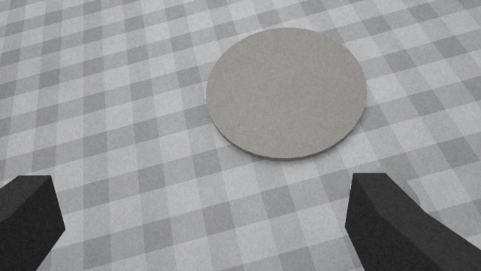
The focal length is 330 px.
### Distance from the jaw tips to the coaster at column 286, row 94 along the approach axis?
About 9.1 cm along the axis.

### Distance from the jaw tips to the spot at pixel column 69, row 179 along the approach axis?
About 7.1 cm along the axis.

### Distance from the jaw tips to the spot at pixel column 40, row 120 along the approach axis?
About 10.3 cm along the axis.

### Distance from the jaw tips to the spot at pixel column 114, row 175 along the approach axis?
About 7.0 cm along the axis.

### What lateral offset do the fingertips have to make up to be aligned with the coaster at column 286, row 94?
Should be 3.6 cm right.

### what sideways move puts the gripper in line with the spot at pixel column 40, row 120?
Probably 10.7 cm left.

